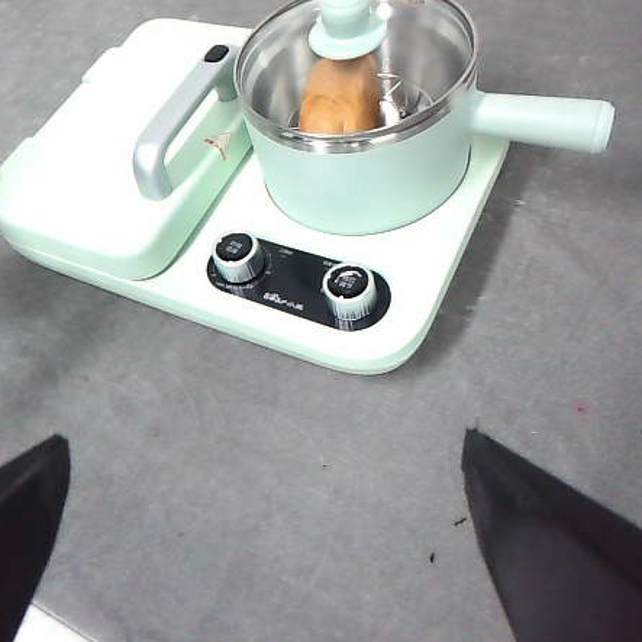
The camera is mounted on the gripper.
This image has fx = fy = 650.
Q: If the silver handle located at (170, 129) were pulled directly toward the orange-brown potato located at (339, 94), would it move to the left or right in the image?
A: right
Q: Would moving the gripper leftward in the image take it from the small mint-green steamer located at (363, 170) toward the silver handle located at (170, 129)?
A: yes
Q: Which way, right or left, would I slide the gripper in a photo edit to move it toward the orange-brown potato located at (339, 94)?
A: right
